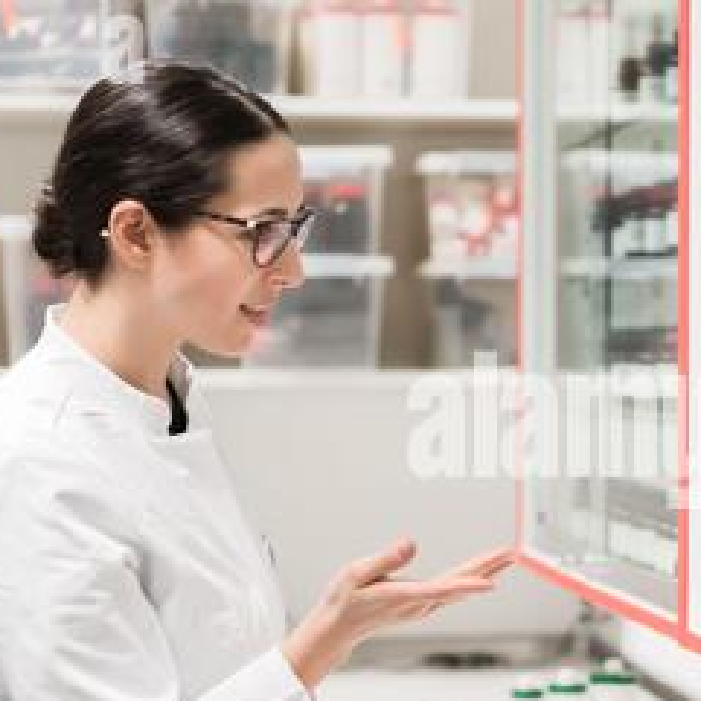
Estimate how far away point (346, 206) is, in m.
3.285
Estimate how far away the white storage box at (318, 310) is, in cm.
328.9
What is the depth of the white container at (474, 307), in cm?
342.0
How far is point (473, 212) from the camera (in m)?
3.334
